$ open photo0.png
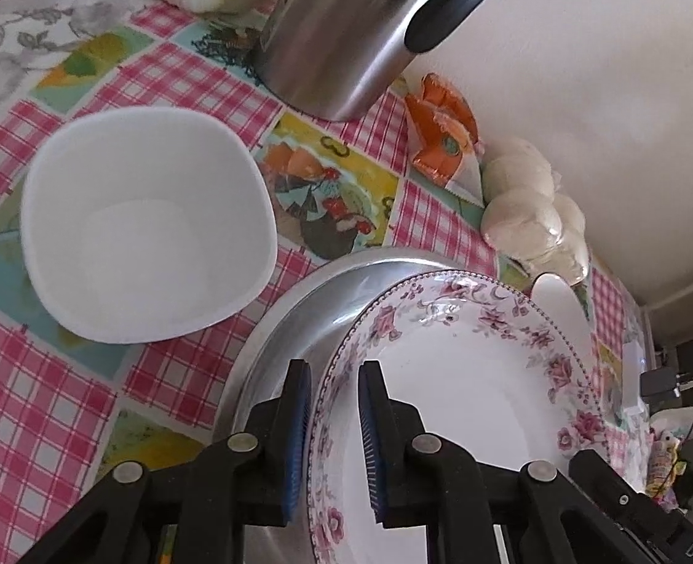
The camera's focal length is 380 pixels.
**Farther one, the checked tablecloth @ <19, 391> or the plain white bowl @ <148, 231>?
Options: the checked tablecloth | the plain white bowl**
the plain white bowl

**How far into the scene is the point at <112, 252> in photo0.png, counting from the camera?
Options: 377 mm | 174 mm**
174 mm

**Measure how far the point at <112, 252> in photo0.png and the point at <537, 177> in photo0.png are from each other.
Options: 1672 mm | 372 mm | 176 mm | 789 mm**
372 mm

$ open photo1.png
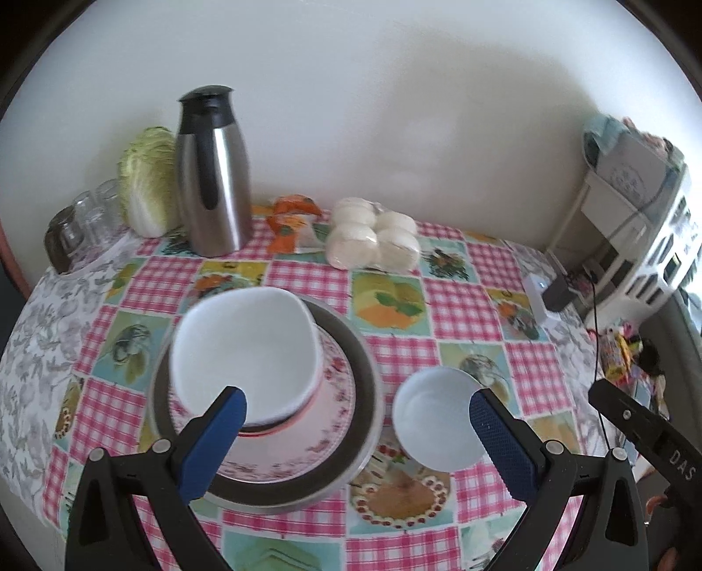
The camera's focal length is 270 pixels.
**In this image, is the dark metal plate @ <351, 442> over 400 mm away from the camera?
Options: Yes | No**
No

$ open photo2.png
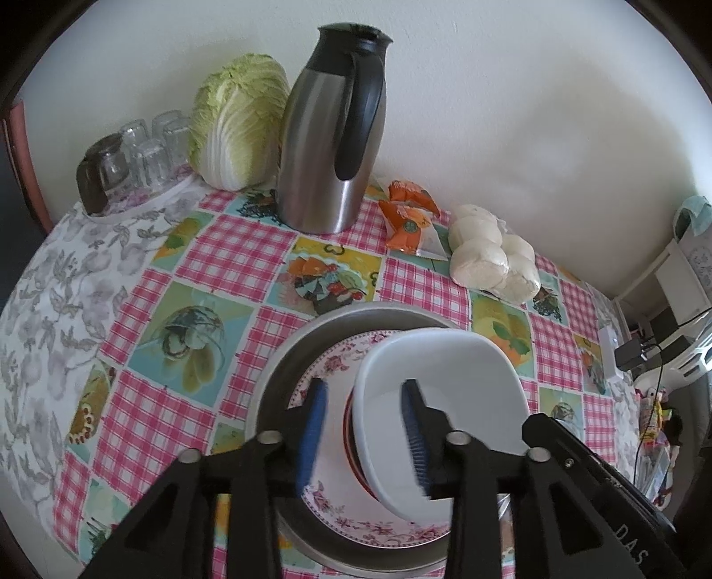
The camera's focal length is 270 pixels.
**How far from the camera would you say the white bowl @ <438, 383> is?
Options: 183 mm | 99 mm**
183 mm

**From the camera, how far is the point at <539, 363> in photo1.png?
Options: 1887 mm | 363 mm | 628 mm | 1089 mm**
363 mm

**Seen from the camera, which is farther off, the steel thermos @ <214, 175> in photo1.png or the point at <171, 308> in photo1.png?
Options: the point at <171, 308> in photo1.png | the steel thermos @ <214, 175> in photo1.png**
the point at <171, 308> in photo1.png

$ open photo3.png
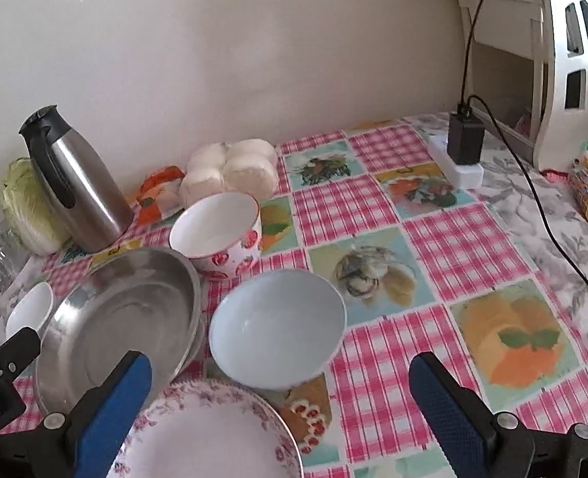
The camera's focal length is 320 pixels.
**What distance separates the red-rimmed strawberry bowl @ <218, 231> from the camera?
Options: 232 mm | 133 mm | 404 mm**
404 mm

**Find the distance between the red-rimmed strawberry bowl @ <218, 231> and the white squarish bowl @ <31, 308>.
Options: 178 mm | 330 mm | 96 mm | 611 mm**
330 mm

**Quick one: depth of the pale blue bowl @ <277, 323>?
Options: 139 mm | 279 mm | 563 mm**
279 mm

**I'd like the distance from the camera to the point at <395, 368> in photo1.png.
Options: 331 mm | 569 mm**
331 mm

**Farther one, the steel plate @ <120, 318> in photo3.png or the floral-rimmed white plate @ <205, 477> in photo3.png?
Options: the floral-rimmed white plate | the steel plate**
the steel plate

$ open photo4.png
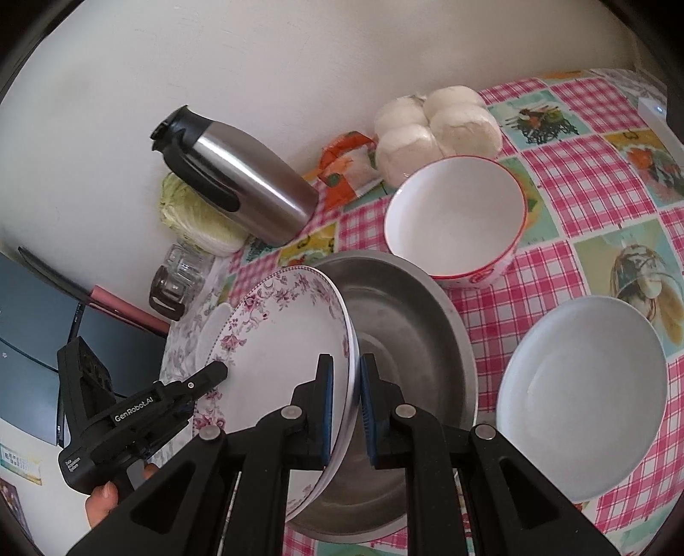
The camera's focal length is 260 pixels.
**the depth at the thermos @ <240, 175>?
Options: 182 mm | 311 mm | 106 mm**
311 mm

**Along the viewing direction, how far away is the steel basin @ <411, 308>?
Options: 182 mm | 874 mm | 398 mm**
182 mm

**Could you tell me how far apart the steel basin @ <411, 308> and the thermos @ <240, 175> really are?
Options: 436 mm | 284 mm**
284 mm

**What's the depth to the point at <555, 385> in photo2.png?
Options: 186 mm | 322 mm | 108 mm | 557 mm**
322 mm

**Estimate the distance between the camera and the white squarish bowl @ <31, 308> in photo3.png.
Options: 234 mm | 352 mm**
352 mm

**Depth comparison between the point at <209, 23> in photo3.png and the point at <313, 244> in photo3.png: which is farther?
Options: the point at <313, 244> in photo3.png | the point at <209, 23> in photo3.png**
the point at <209, 23> in photo3.png

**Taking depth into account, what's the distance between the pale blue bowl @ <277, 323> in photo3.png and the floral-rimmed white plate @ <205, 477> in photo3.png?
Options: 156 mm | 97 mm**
156 mm

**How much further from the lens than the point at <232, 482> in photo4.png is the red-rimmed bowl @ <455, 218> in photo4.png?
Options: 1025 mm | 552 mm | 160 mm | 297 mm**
160 mm

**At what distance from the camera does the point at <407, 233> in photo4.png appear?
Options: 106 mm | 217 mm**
217 mm

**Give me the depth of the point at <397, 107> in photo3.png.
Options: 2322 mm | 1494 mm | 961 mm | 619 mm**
619 mm

